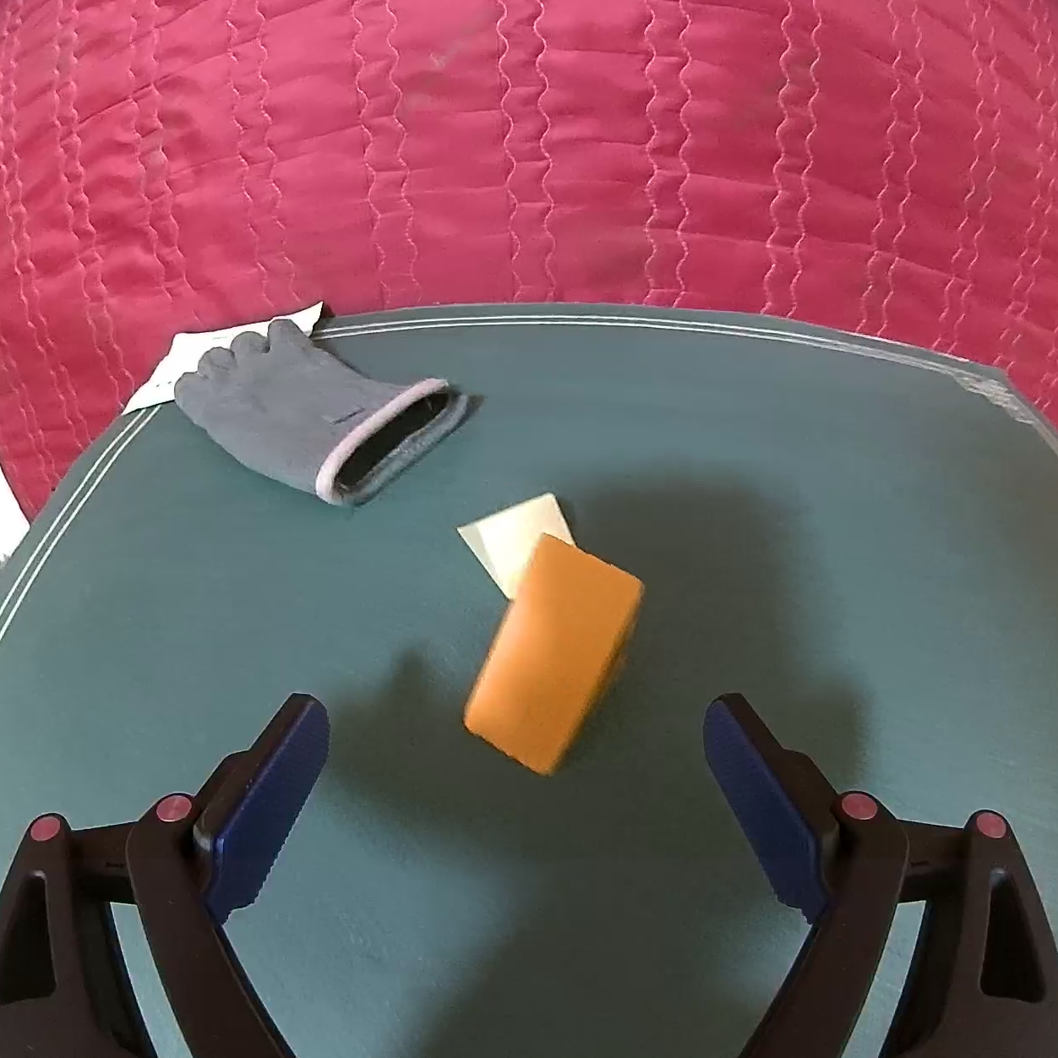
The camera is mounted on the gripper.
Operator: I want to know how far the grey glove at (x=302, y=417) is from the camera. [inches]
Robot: 9.1 in
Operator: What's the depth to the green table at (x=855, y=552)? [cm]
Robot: 18.3 cm
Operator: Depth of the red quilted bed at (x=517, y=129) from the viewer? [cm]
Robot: 26.9 cm
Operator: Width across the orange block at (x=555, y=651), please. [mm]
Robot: 32 mm
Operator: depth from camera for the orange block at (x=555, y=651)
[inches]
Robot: 5.1 in
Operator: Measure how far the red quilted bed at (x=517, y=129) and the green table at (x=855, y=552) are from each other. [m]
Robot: 0.330 m
